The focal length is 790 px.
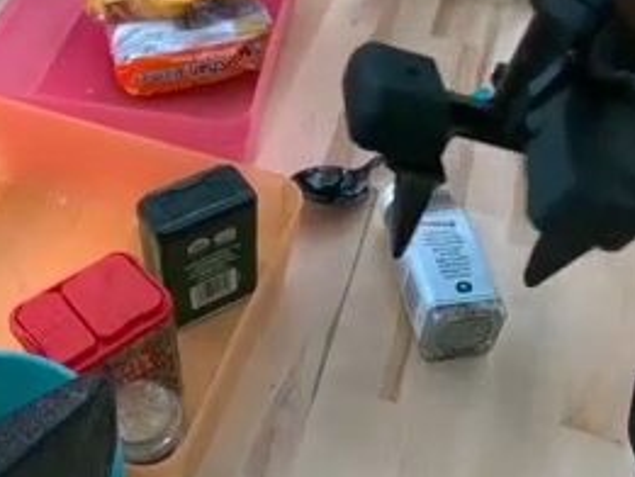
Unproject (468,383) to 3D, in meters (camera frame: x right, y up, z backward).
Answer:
(0.084, -0.081, -0.438)

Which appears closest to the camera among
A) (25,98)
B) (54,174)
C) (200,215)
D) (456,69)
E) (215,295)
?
(200,215)

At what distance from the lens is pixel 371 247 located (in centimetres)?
49.8

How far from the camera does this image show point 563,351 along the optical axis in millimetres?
455

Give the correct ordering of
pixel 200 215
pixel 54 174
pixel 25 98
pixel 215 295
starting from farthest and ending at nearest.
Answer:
1. pixel 25 98
2. pixel 54 174
3. pixel 215 295
4. pixel 200 215

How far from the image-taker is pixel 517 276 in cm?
48.9

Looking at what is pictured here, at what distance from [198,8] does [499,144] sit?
11.43 inches

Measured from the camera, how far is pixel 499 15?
675mm

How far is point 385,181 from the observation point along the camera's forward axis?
1.762 ft

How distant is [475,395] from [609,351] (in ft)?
0.291

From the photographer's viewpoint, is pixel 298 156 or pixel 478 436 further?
pixel 298 156

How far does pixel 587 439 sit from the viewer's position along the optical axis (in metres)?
0.419

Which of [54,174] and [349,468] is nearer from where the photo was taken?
[349,468]

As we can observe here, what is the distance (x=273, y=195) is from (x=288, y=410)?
11.7cm

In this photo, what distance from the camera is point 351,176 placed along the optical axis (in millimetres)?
526

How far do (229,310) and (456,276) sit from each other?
0.429 ft

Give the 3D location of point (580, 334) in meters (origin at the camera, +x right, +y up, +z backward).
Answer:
(0.154, -0.057, -0.464)

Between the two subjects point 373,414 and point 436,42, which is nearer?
point 373,414

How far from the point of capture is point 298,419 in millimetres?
416

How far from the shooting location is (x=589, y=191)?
30.4 centimetres

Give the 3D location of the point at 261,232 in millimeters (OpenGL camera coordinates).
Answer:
(-32, 3, -449)

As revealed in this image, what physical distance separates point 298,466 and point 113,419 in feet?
1.013

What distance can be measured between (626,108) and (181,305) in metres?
0.243
